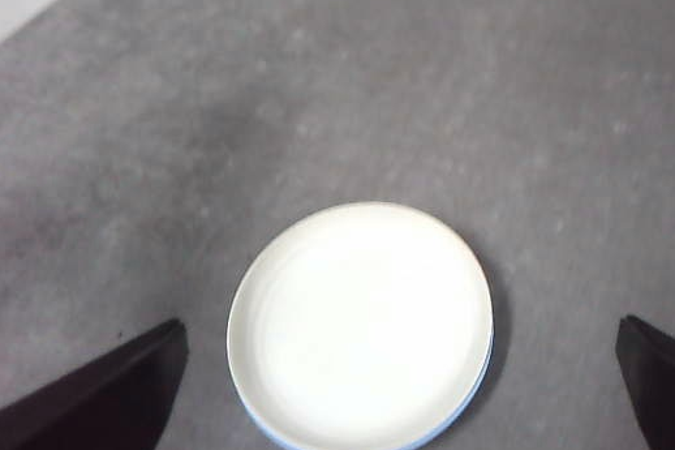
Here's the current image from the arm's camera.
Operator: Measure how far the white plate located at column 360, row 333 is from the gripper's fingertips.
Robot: Estimated at 352 mm.
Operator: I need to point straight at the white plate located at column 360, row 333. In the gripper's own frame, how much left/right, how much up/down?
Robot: Go 33 mm to the left and 198 mm down.
